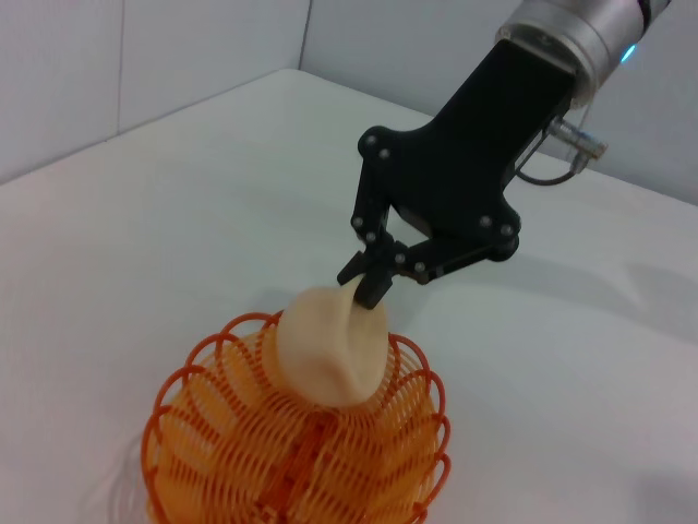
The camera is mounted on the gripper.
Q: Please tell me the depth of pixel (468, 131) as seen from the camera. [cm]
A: I'd say 31.0 centimetres.
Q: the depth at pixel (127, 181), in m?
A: 0.585 metres, roughly.
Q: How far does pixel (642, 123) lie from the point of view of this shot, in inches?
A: Maybe 34.5 inches.
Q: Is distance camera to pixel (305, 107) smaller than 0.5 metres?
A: Nope.
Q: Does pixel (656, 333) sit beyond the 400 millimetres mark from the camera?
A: Yep.
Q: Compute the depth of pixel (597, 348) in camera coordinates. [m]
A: The camera is 0.535 metres from pixel (597, 348).
